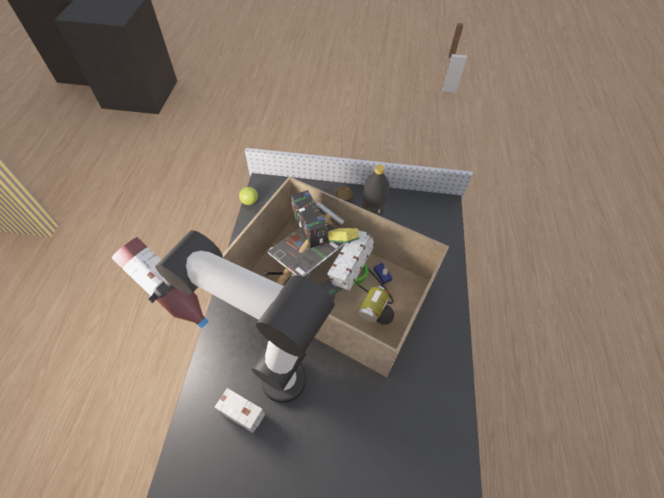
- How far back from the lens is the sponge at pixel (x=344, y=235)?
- 1.29 metres
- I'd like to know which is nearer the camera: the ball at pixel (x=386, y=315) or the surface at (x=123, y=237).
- the ball at pixel (x=386, y=315)
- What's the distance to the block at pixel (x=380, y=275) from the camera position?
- 1.45 metres
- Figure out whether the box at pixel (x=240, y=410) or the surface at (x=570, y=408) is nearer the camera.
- the box at pixel (x=240, y=410)
